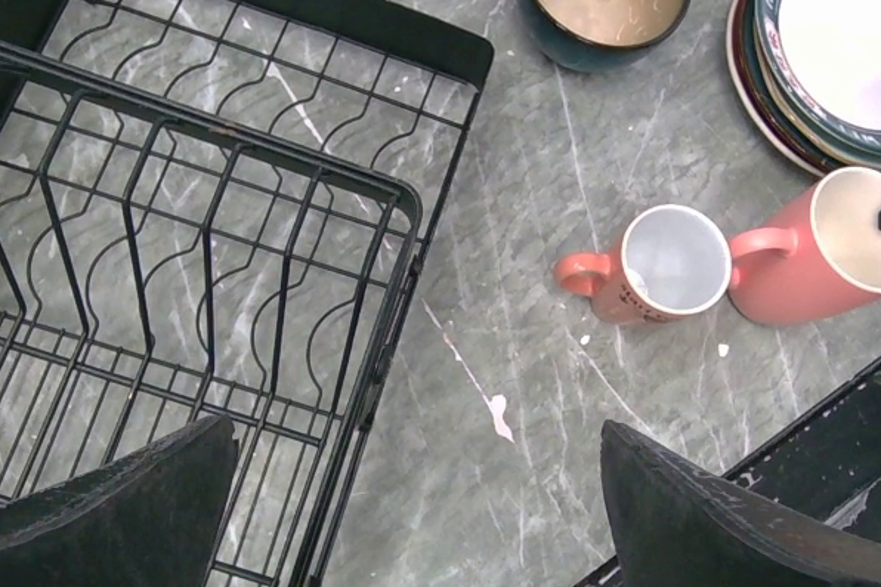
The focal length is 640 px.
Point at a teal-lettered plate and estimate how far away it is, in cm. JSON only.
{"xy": [878, 62], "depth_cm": 48.4}
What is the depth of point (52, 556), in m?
0.080
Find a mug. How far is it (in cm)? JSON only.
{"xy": [818, 262], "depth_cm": 37.6}
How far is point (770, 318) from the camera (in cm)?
45.4
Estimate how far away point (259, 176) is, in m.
0.439
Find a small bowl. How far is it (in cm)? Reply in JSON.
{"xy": [596, 36], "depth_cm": 46.5}
